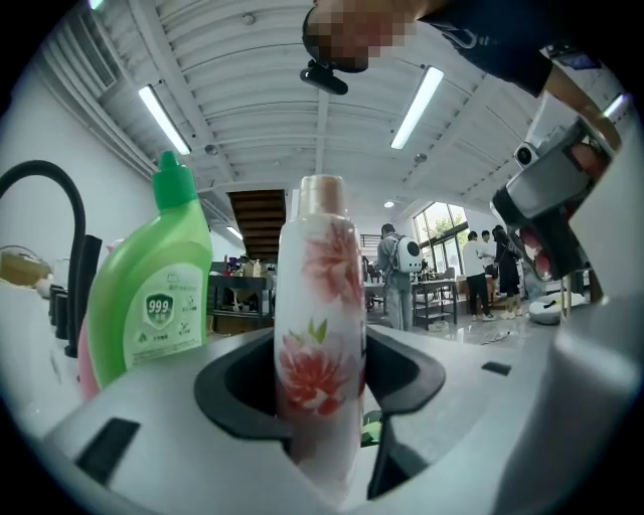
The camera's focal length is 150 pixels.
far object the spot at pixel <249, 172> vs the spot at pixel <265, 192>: the spot at pixel <265, 192>
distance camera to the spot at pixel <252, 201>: 3.4 m
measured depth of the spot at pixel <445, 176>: 2.7 m
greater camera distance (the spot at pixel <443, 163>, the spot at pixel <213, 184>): the spot at pixel <213, 184>
